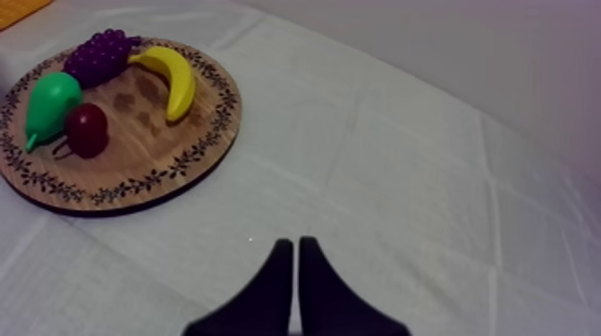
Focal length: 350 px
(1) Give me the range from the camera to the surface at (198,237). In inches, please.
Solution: 10.9 in.
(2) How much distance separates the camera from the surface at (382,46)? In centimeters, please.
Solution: 59.0 cm.
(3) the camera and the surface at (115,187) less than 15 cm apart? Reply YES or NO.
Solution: NO.
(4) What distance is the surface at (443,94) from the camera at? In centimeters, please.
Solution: 58.9 cm.
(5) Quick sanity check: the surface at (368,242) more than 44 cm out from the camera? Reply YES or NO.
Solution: NO.
